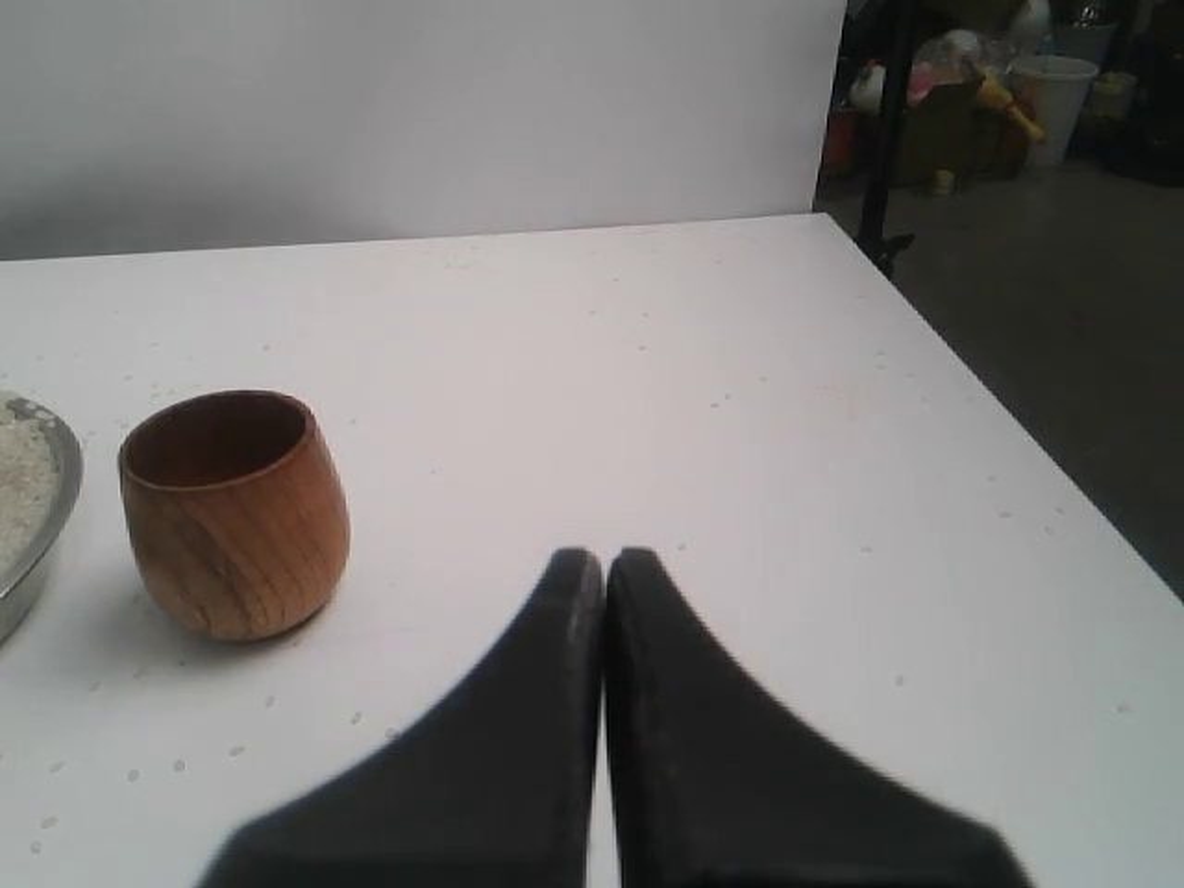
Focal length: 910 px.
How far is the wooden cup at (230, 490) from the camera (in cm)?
34.5
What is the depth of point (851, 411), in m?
0.49
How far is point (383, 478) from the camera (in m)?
0.44
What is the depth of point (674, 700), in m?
0.08
